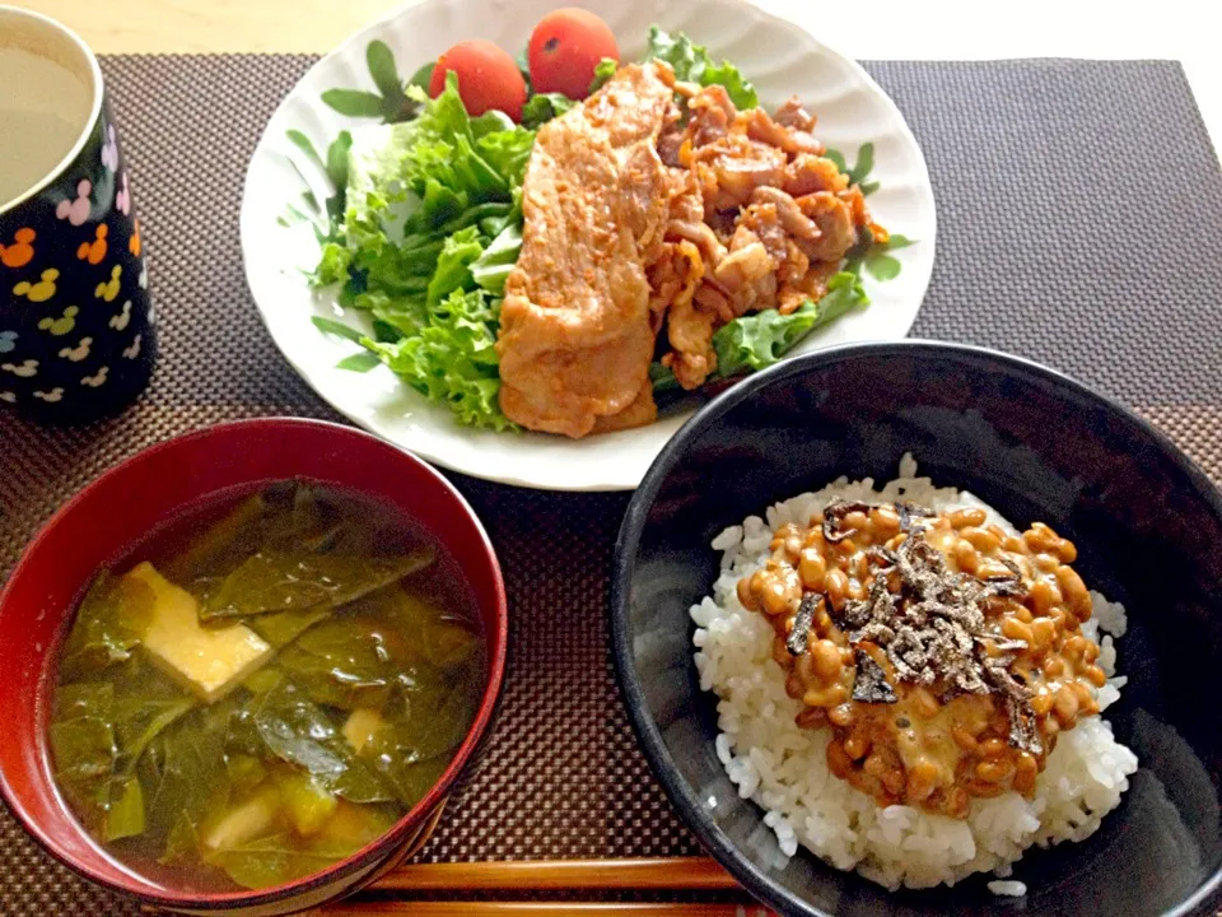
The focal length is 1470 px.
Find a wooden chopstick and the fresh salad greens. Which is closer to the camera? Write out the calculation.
Wooden chopstick: pixel (561, 875), depth: about 35.2 cm
Fresh salad greens: pixel (471, 229), depth: about 46.4 cm
Depths: 35.2 < 46.4
Answer: wooden chopstick
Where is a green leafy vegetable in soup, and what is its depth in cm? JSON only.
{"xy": [264, 689], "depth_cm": 34.4}
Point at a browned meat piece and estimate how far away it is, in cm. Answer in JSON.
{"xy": [588, 263], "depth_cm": 43.7}
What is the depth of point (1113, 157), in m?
0.520
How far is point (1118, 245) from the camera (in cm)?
49.5
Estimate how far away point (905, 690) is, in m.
0.347
